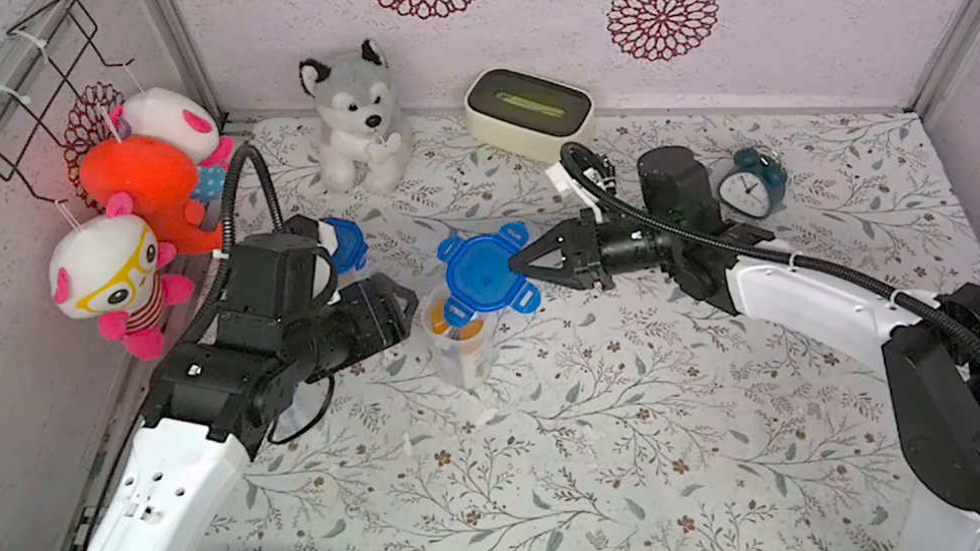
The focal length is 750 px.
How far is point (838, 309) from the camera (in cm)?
56.9
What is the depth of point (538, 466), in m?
0.874
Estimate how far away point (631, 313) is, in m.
1.010
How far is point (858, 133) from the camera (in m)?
1.225
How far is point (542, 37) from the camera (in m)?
1.177
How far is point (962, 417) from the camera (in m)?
0.487
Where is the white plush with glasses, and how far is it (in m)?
(109, 266), 0.812 m
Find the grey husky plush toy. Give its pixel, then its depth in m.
(359, 102), 1.007 m
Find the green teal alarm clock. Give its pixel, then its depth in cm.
(752, 186), 107.5 cm
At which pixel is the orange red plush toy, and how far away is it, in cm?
(153, 173), 90.7 cm
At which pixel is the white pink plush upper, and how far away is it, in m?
(148, 111), 0.957 m
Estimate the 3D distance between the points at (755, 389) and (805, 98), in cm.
56.2
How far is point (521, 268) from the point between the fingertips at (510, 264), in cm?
1.8
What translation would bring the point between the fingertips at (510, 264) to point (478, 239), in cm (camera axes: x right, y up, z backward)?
-3.5, 2.6, -0.9
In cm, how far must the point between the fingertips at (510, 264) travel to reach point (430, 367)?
22.9
